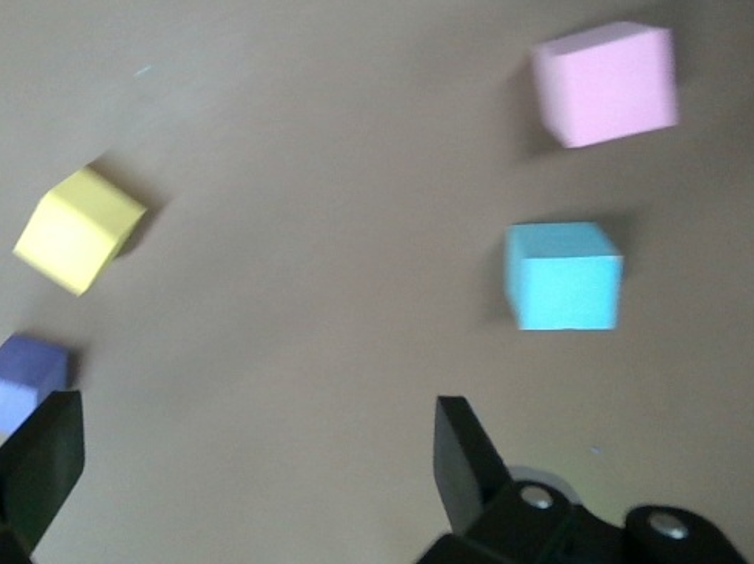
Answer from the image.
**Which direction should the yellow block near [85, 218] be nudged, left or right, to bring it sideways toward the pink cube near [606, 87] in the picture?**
right

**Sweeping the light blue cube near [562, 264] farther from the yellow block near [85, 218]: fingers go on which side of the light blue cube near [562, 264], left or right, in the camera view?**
left

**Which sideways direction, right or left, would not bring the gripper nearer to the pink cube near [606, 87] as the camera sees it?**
left

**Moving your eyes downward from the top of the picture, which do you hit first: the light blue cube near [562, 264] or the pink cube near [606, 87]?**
the pink cube

